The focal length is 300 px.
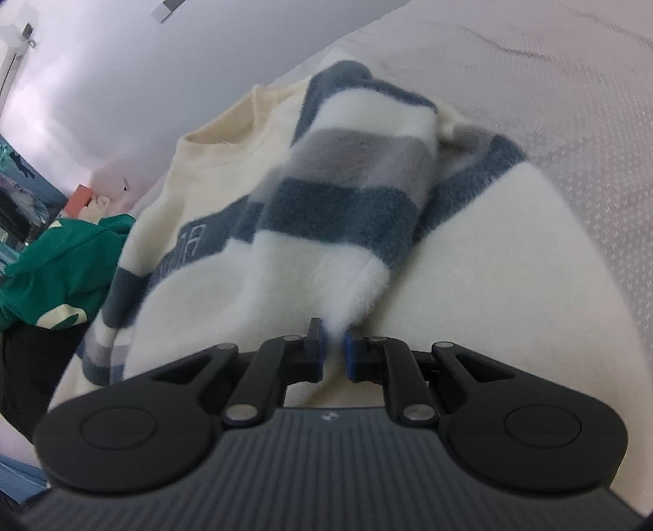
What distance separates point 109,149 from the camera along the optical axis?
50.80 inches

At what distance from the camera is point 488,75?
196 mm

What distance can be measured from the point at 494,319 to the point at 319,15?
1.430 metres

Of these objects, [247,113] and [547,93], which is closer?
[547,93]

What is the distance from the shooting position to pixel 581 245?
9.9cm

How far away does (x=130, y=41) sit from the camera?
0.918 meters

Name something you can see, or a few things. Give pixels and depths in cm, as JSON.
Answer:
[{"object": "sweater", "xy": [286, 229], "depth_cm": 14.8}]

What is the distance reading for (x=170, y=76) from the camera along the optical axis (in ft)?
3.649

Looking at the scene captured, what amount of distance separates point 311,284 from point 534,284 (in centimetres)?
9.9

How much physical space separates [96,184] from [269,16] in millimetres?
1366

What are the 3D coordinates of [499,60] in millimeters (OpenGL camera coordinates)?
(146, 172, -199)

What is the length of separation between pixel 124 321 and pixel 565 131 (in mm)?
476

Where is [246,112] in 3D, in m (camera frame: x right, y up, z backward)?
(-0.120, 0.198, -0.379)

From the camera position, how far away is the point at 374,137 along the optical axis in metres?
0.152

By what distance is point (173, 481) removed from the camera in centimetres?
3.5

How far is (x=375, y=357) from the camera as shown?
9.4 centimetres

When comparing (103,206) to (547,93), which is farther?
(103,206)

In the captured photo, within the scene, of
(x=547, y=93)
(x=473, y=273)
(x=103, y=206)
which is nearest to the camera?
(x=473, y=273)
